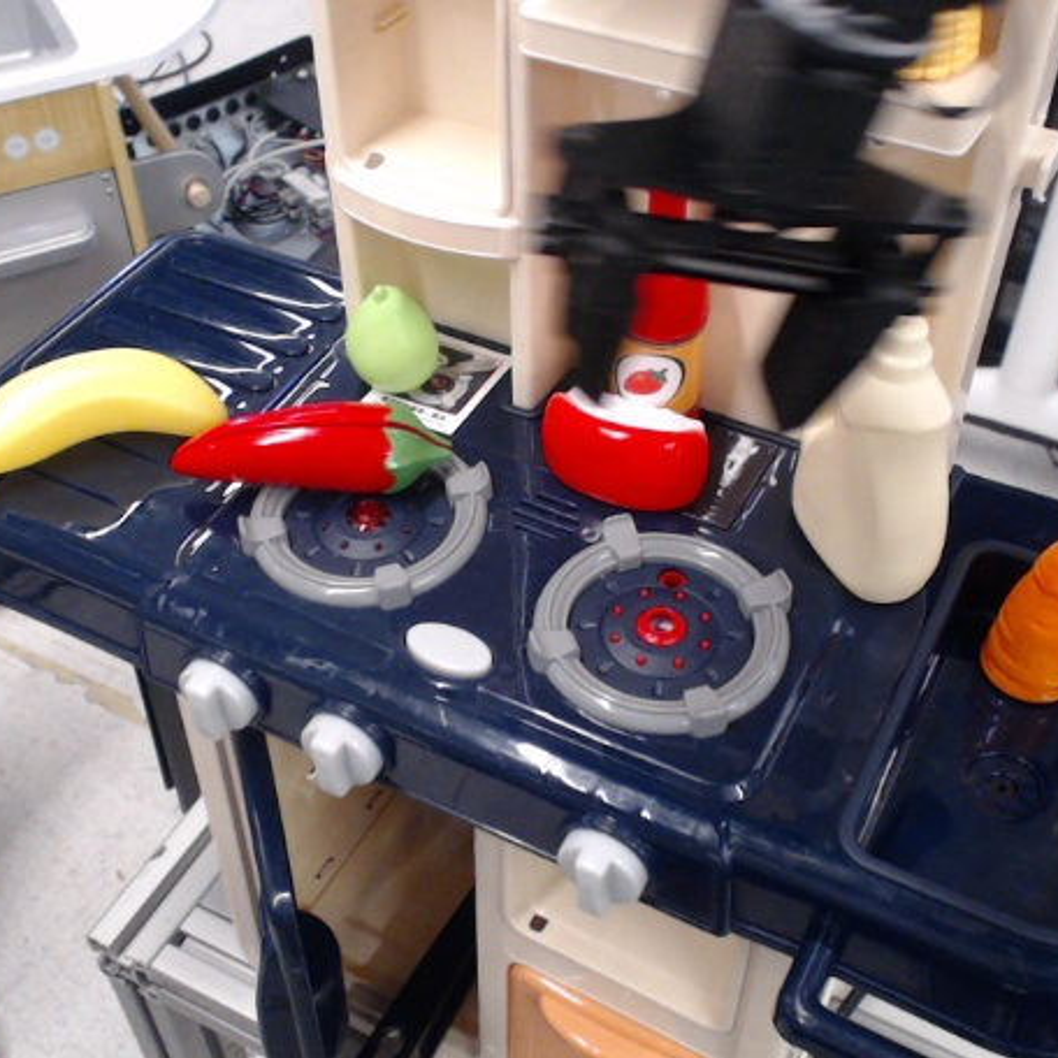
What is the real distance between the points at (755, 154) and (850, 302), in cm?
4.8
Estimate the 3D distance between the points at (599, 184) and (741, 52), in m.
0.042
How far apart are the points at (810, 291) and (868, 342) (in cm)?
1.9
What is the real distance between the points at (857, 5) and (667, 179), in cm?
5.5
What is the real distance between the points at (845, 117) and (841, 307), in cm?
5.2
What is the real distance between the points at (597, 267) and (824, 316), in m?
0.063
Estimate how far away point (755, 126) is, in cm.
29.9
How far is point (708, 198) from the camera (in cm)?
31.3
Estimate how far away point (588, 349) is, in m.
0.340
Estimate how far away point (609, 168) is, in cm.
30.9
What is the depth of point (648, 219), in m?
0.332
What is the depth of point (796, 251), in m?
0.338
